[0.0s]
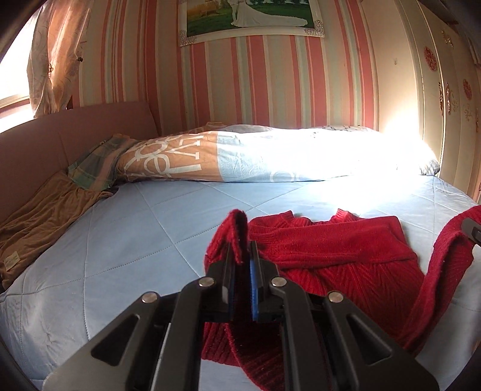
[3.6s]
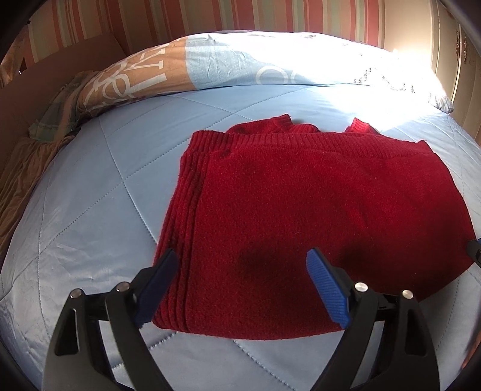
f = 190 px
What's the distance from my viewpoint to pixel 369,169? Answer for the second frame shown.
18.2 centimeters
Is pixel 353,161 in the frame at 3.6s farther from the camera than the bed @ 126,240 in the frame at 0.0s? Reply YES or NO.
NO
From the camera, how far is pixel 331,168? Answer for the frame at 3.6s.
17.9 centimeters
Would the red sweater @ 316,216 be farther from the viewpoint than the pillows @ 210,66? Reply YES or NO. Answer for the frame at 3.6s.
NO
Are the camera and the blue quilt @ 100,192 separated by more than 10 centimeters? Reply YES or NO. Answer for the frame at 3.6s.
YES
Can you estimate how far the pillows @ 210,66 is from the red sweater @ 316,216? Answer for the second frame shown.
49.8 centimeters
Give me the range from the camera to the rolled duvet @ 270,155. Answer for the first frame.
68.6 centimeters
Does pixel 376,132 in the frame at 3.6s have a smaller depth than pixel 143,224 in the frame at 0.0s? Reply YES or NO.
YES
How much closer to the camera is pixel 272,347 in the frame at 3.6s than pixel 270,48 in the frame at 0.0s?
109.2 centimeters
